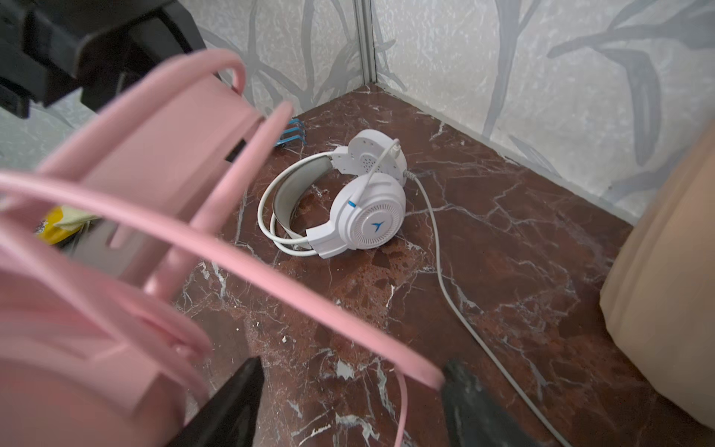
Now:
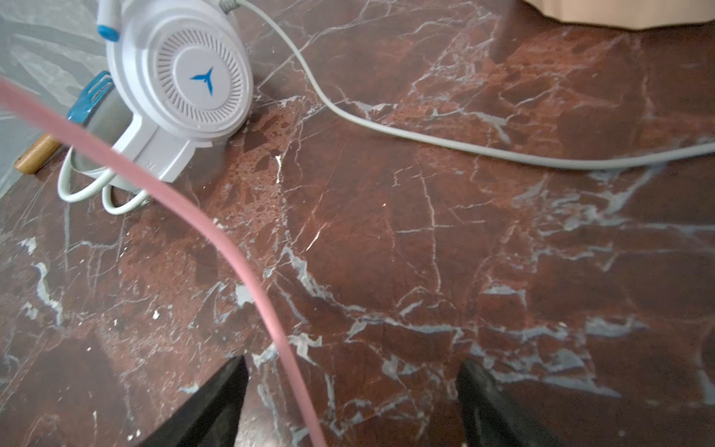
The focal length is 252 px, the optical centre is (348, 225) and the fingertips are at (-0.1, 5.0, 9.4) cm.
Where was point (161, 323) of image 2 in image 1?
[286, 347]
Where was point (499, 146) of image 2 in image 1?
[533, 399]
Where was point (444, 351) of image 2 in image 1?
out of view
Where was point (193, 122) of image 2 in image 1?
[357, 241]
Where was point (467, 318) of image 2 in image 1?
out of view
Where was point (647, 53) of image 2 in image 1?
[655, 411]
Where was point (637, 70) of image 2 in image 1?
[643, 417]
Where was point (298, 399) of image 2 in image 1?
out of view
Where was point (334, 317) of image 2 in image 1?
[391, 428]
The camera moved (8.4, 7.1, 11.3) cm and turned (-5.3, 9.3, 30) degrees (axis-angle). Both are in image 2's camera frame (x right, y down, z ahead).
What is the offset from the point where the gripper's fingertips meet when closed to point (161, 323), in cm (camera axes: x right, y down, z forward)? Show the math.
In image 1: (286, 347)
Lens distortion: small
Without the rotation = (286, 347) rotated by (5.3, -9.3, -30) degrees = (311, 348)
Shift in x = 311 − 161 = 150 px
Pixels from centre = 311 − 348 = -37 px
Depth = (focal length × move right − pixels from centre × move ahead) ÷ shift = (252 × 8.4 − (-37) × 11.3) ÷ 150 = (2116.8 − (-418.1)) ÷ 150 = 2534.9 ÷ 150 = 16.9 cm
Right of the camera ≈ -12.6 cm
Down from the camera ≈ 6.2 cm
Offset = (right, down, depth) − fingertips = (-12.6, 6.2, 16.9) − (-0.1, 5.0, 9.4) = (-12.5, 1.2, 7.5) cm
Between the fingers? no
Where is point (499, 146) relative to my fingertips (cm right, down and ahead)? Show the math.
In image 1: (533, 399)
Lens distortion: small, but non-square pixels can throw off triangulation
Estimated depth ≈ 14.1 cm
Right of the camera ≈ 8.5 cm
Down from the camera ≈ -4.1 cm
Offset = (right, down, depth) − fingertips = (8.5, -4.1, 14.1) − (-0.1, 5.0, 9.4) = (8.6, -9.1, 4.7) cm
Between the fingers? no
